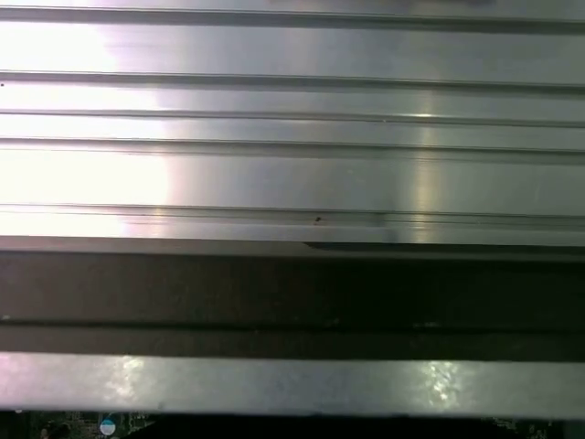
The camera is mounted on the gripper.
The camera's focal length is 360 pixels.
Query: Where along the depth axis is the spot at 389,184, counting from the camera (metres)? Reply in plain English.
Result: It's 0.222 metres away.
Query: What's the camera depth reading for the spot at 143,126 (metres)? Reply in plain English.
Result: It's 0.213 metres away.
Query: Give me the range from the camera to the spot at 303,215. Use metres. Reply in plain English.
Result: The spot at 303,215 sits about 0.225 metres away.
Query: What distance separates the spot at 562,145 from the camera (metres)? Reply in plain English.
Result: 0.218 metres.
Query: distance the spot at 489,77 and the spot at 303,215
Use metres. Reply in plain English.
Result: It's about 0.135 metres.
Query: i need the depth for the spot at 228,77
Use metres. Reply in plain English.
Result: I'd estimate 0.208 metres.
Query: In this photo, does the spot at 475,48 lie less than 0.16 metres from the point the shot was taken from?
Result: no
